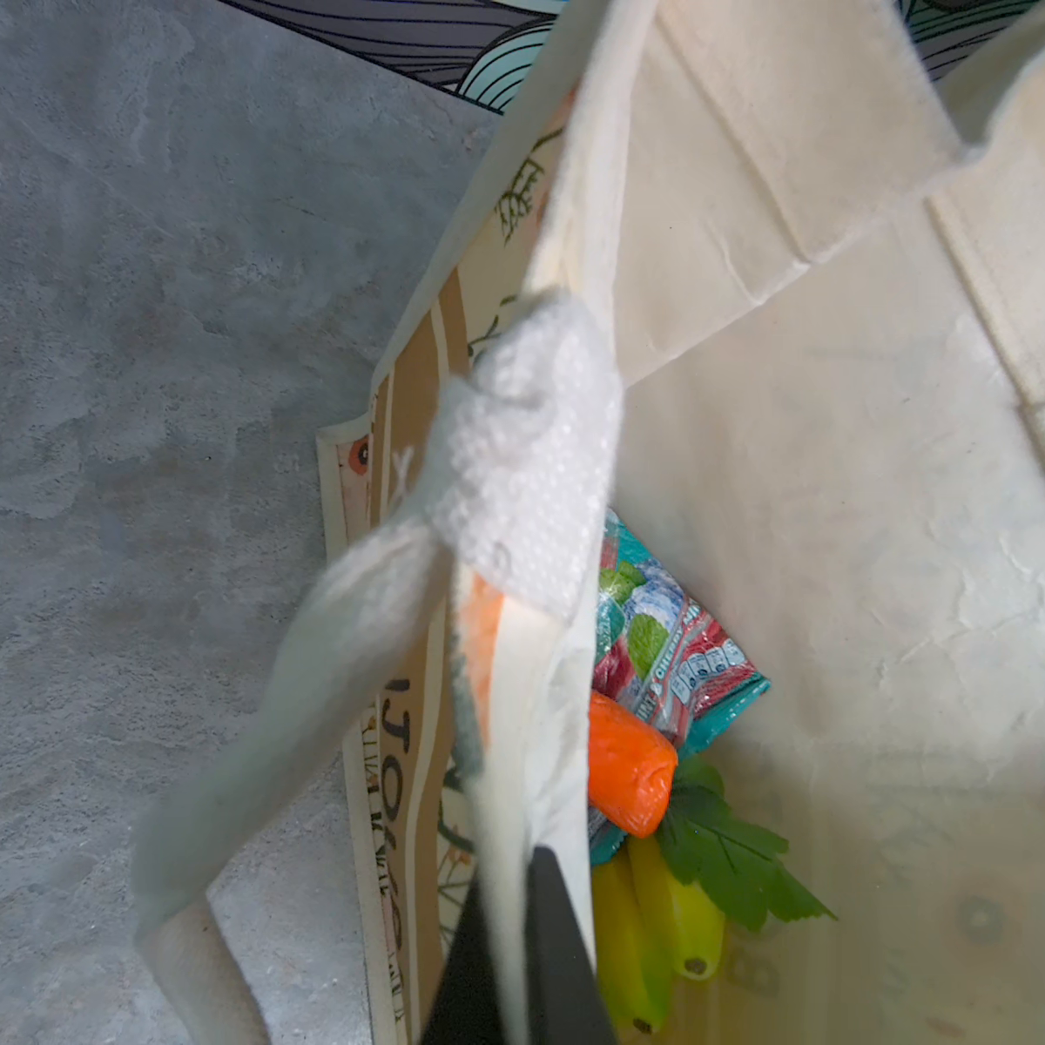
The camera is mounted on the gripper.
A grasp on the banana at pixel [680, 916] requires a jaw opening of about 0.025 metres.
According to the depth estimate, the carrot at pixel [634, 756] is 0.229 metres from the camera.
